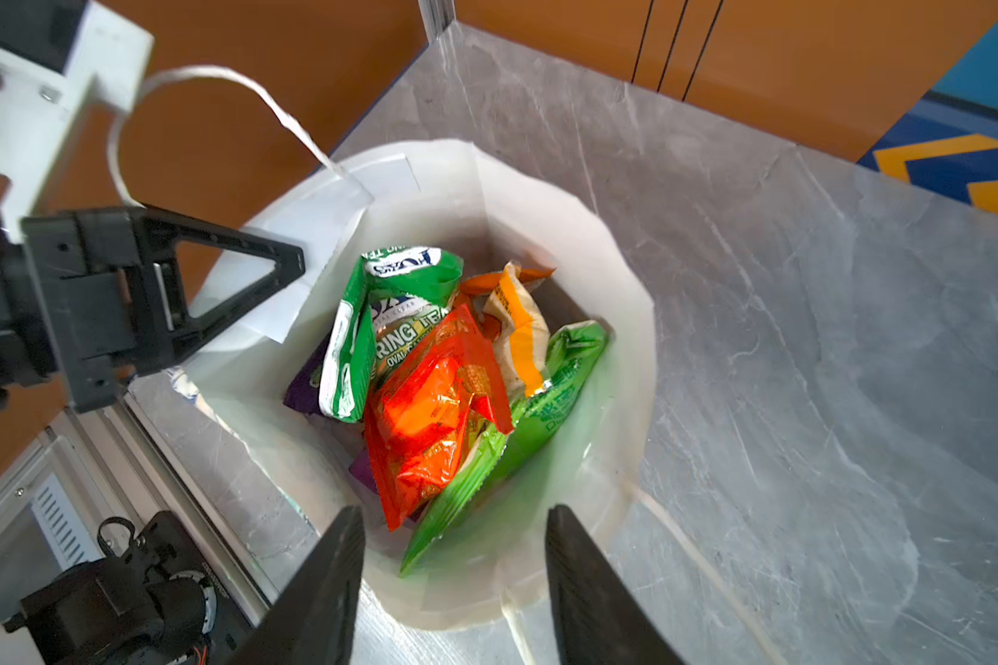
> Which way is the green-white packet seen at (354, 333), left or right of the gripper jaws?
The answer is left.
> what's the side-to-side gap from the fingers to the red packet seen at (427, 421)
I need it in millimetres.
Around 16 millimetres to the left.
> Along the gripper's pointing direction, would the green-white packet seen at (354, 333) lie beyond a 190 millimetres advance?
No
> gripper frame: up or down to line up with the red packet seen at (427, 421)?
To aim directly at the red packet seen at (427, 421), the end effector must shift, in its own frame, down.
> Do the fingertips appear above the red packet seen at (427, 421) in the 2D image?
No.
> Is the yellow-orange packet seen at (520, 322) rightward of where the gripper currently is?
Yes
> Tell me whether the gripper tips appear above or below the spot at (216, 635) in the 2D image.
The gripper tips appear above the spot at (216, 635) in the 2D image.
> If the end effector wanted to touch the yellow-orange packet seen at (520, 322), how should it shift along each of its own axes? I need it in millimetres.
The gripper should go 37 millimetres to the right, 28 millimetres down and 143 millimetres forward.
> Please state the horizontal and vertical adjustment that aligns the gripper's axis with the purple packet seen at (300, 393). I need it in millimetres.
To line the gripper up with the purple packet seen at (300, 393) in its own frame, it should move 113 millimetres to the left and 97 millimetres down.
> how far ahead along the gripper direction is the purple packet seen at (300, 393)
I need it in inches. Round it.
7 inches forward.
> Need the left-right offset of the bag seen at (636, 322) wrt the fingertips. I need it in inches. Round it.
It's 3 inches to the right.
